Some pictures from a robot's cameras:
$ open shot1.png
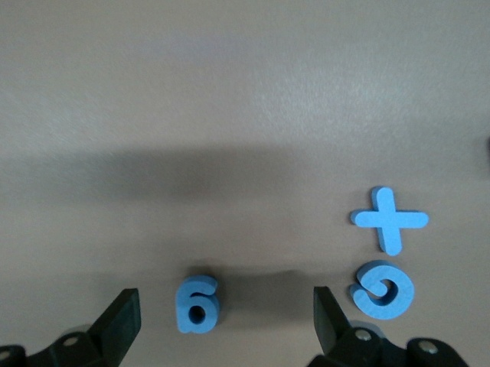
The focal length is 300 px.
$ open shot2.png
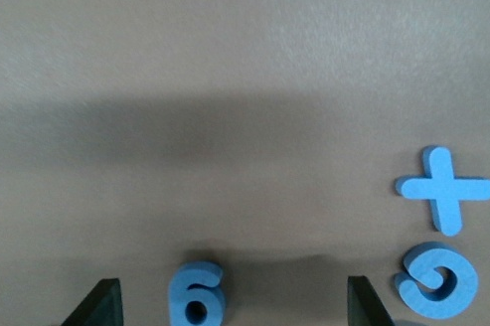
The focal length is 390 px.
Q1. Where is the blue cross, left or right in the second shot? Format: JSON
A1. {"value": "right"}

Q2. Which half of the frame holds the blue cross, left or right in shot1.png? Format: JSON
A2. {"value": "right"}

